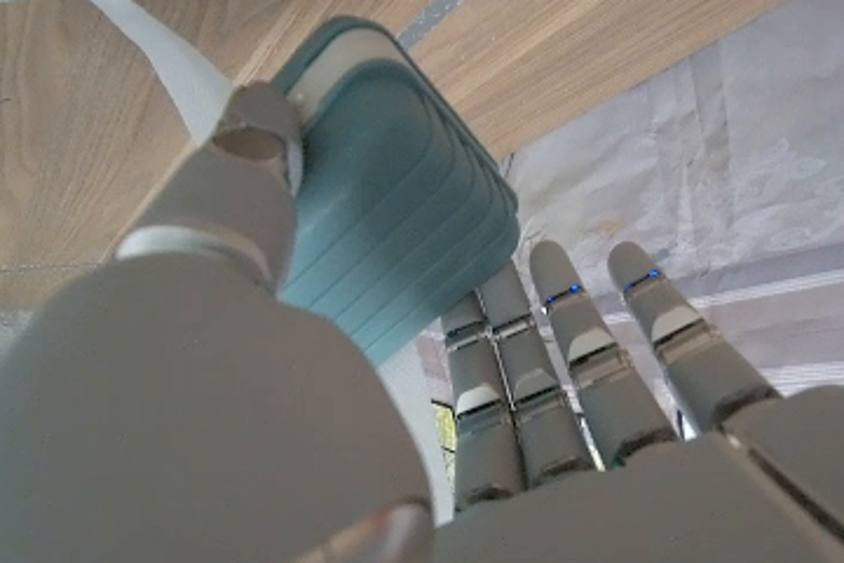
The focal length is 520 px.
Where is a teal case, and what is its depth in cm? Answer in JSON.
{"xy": [404, 202], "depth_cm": 12.3}
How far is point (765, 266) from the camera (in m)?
0.444
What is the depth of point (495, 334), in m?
0.149
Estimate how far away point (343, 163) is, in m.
0.112
